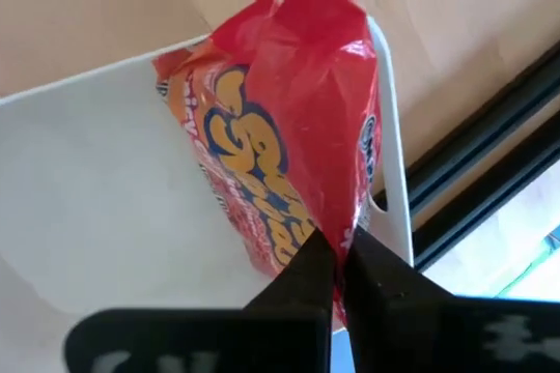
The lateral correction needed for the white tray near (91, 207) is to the left.
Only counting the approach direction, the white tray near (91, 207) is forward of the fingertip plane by 2.6 inches.
